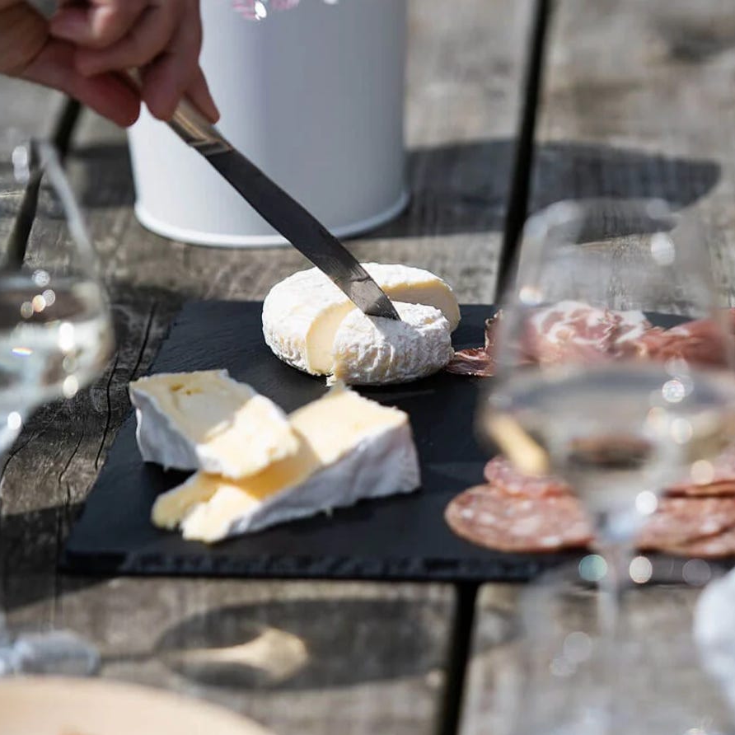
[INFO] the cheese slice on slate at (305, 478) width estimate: 0.038 m
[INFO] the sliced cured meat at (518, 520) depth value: 0.948 m
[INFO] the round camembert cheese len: 0.084 m
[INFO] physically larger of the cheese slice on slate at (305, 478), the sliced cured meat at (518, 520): the cheese slice on slate
